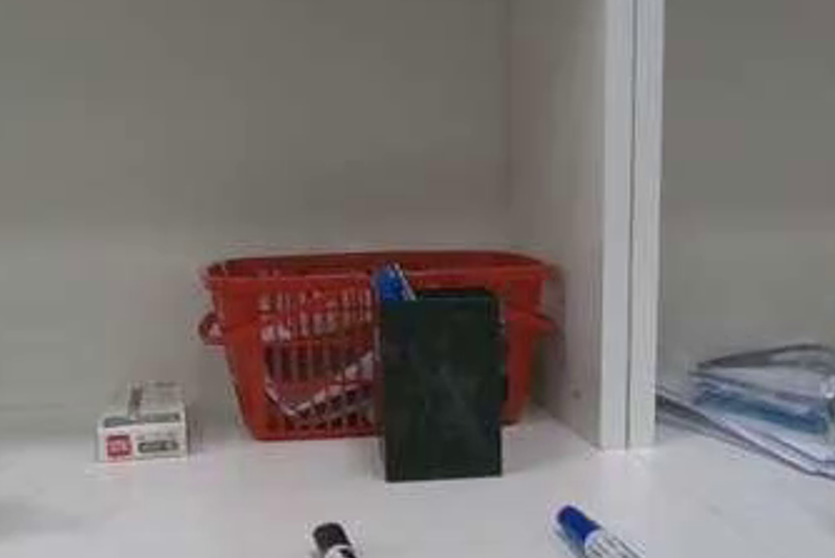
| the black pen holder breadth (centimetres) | 7.3 |
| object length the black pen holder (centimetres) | 11.0 |
